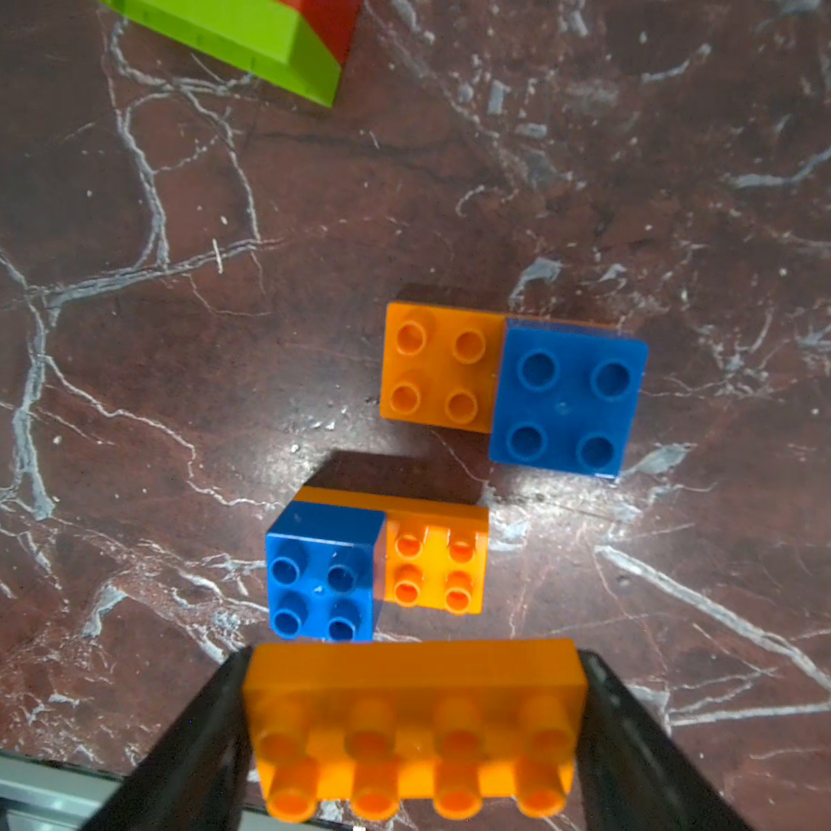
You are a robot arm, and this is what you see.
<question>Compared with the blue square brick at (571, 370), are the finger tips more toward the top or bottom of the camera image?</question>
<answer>bottom</answer>
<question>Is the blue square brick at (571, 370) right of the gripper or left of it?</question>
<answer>right</answer>
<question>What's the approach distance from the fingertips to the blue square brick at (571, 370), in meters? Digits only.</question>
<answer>0.038</answer>
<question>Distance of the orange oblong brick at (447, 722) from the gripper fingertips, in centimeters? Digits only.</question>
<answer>1.4</answer>
